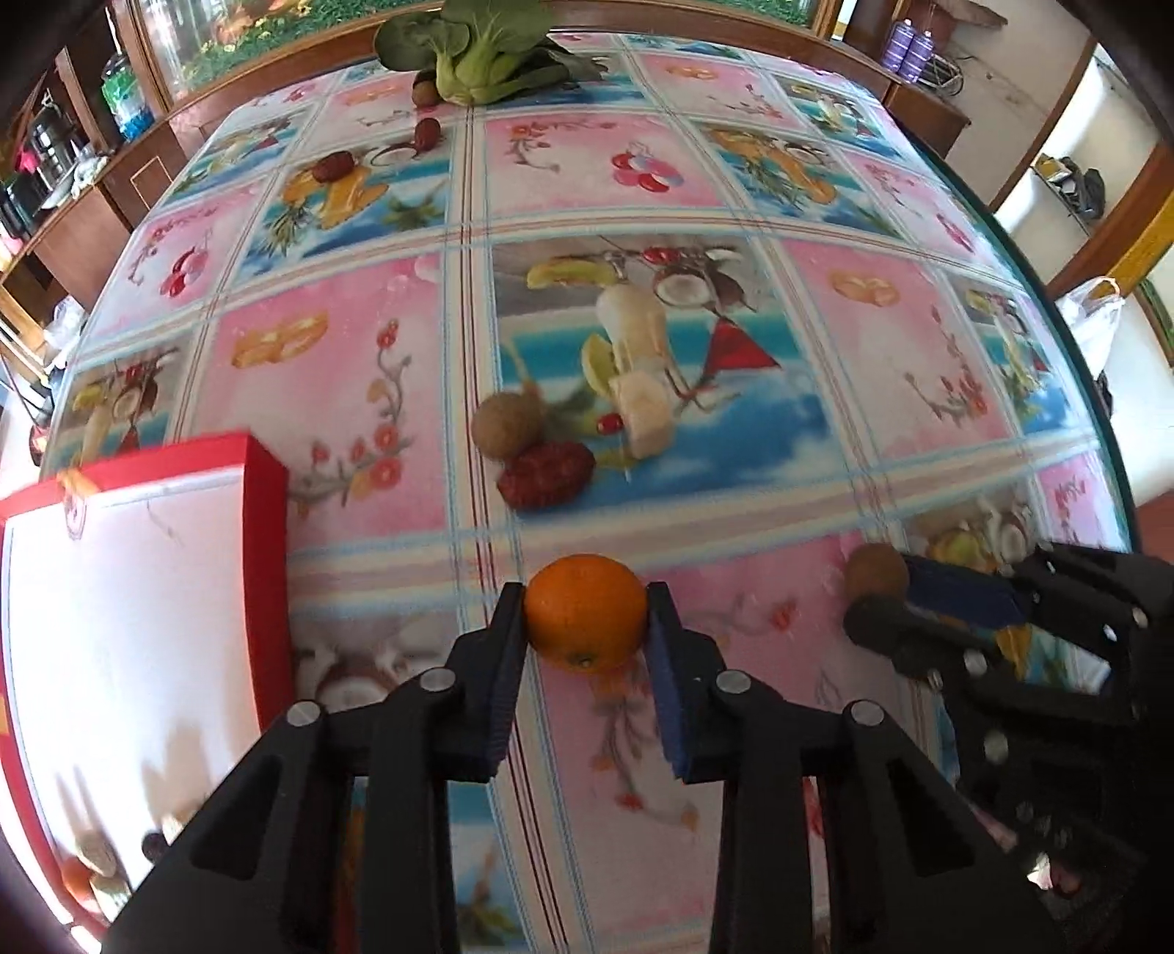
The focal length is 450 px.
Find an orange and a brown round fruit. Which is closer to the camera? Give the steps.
Orange: pixel (585, 604), depth: about 10.1 cm
Brown round fruit: pixel (507, 422), depth: about 13.0 cm
Compare the depths: 10.1 < 13.0
Closer to the camera: orange
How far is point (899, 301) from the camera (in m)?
0.19
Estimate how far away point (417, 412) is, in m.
0.15
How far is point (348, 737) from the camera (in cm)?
6.4
